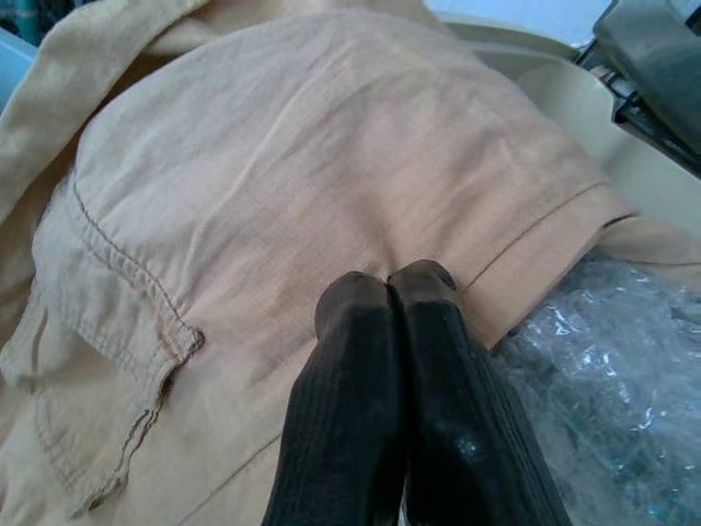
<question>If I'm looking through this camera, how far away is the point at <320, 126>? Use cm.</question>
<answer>The depth is 11.4 cm.</answer>
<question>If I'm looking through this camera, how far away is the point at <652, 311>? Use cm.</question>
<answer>The depth is 9.7 cm.</answer>
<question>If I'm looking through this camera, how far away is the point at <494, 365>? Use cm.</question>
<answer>The depth is 6.5 cm.</answer>
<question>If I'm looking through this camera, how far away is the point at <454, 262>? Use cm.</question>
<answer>The depth is 10.4 cm.</answer>
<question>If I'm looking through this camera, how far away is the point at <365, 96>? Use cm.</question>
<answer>The depth is 11.7 cm.</answer>
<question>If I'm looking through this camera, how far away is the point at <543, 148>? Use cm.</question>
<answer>The depth is 10.8 cm.</answer>
